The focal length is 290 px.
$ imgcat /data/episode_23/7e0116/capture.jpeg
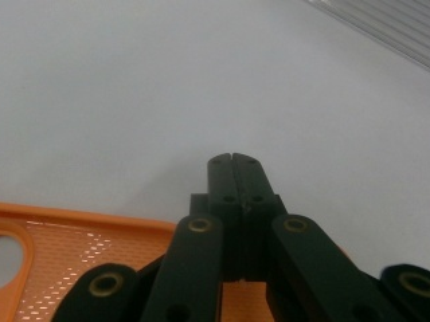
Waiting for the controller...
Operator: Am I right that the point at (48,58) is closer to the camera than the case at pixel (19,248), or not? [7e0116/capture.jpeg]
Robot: Nope.
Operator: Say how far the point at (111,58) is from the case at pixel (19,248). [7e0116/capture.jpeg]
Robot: 0.091 metres.
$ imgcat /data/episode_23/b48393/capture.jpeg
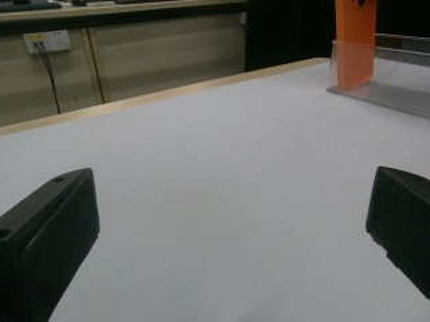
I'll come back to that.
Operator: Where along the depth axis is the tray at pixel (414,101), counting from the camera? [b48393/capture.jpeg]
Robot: 0.372 metres.
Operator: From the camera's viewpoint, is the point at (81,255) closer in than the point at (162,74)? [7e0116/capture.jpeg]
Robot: Yep.
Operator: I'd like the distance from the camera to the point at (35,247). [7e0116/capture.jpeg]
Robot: 0.093 metres.
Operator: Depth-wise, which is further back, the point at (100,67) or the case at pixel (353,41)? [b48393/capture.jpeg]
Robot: The point at (100,67).
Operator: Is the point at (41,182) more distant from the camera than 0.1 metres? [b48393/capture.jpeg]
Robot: Yep.
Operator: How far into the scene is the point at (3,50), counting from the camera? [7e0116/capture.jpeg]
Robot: 0.128 metres.
